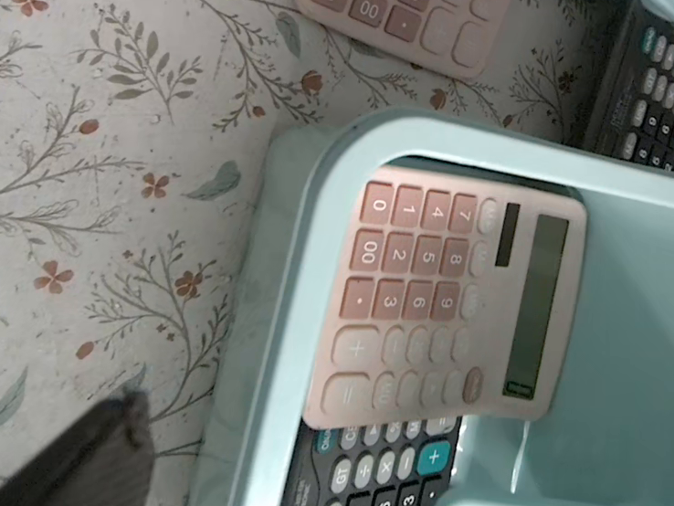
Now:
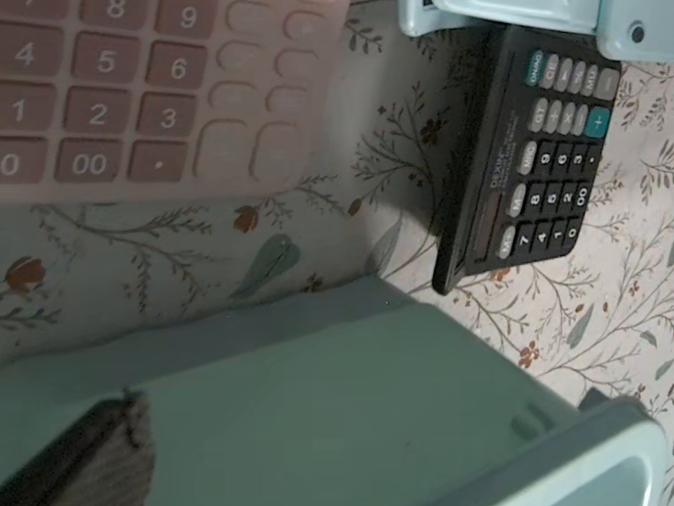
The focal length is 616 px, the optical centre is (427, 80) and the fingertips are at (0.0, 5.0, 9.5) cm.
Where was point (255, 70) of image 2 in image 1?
out of view
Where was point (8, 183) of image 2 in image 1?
[326, 6]
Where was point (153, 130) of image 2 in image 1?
out of view
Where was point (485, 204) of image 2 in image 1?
[604, 138]
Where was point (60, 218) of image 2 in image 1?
[337, 52]
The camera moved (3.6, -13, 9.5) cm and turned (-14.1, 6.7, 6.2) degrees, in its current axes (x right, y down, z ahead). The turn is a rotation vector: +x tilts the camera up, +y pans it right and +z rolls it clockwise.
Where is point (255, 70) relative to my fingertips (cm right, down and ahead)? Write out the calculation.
In image 1: out of view, so can't triangulate
Depth by eye: about 22.2 cm
Right of the camera = (x - centre x) * depth / focal length = (255 - 427) * 22.2 / 616 = -6.2 cm
Down from the camera = (y - centre y) * depth / focal length = (70 - 80) * 22.2 / 616 = -0.4 cm
Offset = (right, down, depth) - fingertips = (-6.2, -0.4, 22.2) - (0.0, 5.0, 9.5) = (-6.2, -5.4, 12.7) cm
Between the fingers? no
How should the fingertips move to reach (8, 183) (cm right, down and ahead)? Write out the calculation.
In image 1: (326, 6)
Lens distortion: small
With the camera's turn undone = (326, 6) rotated by (14.1, -6.7, -6.2) degrees = (224, -143)
Shift in y = -143 - 183 = -326 px
Pixels from centre = -143 - 80 = -223 px
Depth = (focal length * move down - pixels from centre * move ahead) / shift = (616 * (-13) - (-223) * 9.5) / (-326) = (-8008 - (-2118.5)) / (-326) = -5889.5 / (-326) = 18.1 cm
Right of the camera: about -12.3 cm
Down from the camera: about 2.8 cm
Offset = (right, down, depth) - fingertips = (-12.3, 2.8, 18.1) - (0.0, 5.0, 9.5) = (-12.3, -2.2, 8.6) cm
Between the fingers? no
